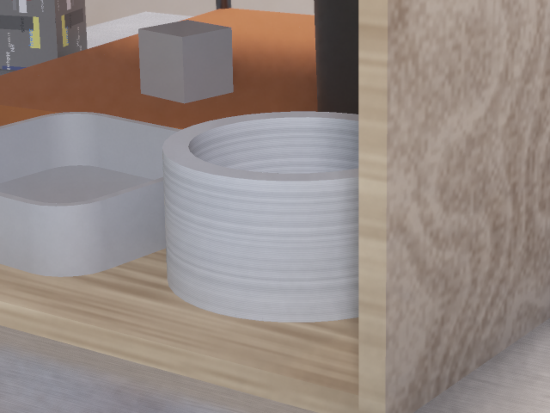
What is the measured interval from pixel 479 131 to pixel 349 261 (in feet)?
0.218

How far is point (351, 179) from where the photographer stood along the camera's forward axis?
1.649 feet

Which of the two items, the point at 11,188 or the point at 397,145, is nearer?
the point at 397,145

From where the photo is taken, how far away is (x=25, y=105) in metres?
0.795

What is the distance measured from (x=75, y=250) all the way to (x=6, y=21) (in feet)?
1.328

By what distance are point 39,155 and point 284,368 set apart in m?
0.239

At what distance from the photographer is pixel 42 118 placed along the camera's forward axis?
0.677 m

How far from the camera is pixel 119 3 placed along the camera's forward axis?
14.613 feet

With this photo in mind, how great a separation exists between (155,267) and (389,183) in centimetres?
15.6

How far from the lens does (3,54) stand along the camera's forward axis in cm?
93.9

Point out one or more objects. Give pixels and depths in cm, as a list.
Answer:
- tray (78, 174): 67.7 cm

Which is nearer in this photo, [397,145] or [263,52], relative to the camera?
[397,145]

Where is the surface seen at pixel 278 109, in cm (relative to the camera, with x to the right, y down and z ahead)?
(0.1, -4.8, 77.8)

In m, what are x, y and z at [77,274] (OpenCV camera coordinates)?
(-0.070, 0.024, 0.560)

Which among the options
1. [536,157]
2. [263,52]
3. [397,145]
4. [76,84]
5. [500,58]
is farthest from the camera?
[263,52]

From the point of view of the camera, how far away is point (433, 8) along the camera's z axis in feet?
1.439

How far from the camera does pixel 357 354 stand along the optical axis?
487 mm

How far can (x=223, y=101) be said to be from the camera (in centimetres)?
79.6
